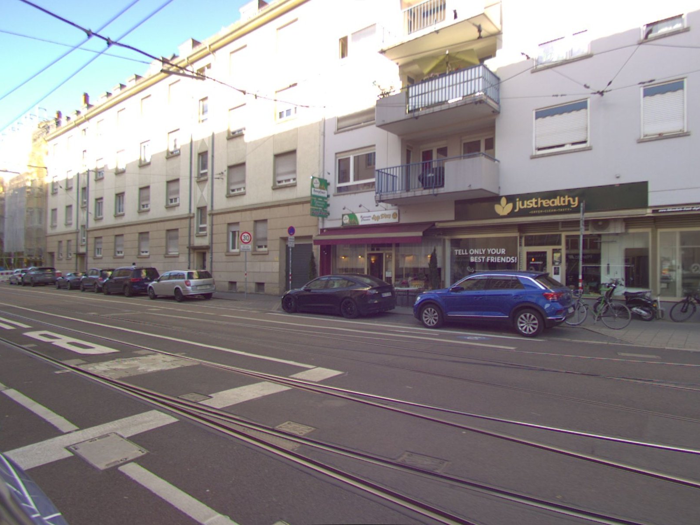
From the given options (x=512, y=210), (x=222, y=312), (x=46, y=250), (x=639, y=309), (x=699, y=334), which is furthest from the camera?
(x=46, y=250)

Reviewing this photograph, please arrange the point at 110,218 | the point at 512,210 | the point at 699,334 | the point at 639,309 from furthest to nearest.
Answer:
the point at 110,218 → the point at 512,210 → the point at 639,309 → the point at 699,334

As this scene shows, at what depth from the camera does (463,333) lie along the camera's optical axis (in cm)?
1056

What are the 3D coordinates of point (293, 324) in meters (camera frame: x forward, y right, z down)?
(12.18, -1.57, 1.67)

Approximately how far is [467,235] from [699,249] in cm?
696

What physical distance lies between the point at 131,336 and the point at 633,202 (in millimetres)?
13400

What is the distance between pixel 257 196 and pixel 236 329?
1389 cm

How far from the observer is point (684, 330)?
10.3 metres

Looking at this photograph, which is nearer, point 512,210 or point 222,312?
point 512,210

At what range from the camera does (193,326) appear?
1140cm

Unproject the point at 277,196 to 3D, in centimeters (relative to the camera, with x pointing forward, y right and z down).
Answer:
(2236, -368, -326)

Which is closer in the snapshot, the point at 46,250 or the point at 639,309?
the point at 639,309

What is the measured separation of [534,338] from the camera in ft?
31.5

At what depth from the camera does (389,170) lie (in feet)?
58.4

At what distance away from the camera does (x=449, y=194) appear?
14.9 m

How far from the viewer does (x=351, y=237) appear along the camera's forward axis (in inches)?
705

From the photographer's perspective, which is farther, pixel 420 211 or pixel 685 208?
pixel 420 211

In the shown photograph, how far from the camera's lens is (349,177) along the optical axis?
1931cm

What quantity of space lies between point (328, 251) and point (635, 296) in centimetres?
1223

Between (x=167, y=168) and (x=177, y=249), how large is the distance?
5487 mm

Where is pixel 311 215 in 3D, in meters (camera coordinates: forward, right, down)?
(19.21, -1.69, -1.99)

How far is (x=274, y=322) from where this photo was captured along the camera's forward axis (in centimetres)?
1288

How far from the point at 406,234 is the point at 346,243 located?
2.98m
